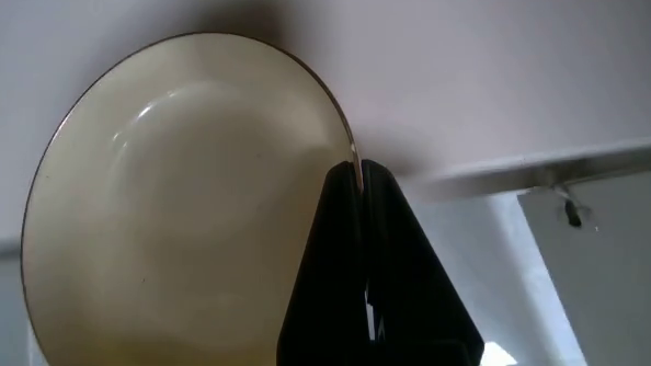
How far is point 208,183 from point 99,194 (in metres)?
0.051

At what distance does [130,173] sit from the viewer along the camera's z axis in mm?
175

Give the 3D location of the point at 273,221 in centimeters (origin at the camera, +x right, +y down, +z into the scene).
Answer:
(-2.4, 1.8, 16.6)

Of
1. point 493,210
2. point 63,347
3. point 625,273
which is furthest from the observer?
point 493,210

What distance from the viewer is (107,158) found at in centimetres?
17.4

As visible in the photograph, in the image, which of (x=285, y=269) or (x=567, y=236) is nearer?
(x=285, y=269)

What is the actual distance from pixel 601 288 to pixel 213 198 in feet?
1.034

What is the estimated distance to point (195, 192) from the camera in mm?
173

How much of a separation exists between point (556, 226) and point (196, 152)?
31.8 centimetres

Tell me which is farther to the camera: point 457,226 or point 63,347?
point 457,226

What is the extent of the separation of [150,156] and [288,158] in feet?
0.224

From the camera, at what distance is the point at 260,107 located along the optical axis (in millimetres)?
172

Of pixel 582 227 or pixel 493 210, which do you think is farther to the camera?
pixel 493 210

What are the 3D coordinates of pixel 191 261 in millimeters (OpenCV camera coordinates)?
(-62, 37, 169)

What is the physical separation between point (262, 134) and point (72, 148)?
0.283 ft

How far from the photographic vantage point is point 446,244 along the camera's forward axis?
1.766 ft

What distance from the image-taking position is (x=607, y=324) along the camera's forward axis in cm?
30.1

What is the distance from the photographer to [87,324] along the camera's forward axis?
150 millimetres

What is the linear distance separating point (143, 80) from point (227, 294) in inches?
4.26

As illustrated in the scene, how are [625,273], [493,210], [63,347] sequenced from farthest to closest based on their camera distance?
[493,210]
[625,273]
[63,347]

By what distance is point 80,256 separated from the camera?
161mm

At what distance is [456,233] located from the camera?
1.765 feet

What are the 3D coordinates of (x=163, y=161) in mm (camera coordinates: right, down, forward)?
(-78, -10, 175)
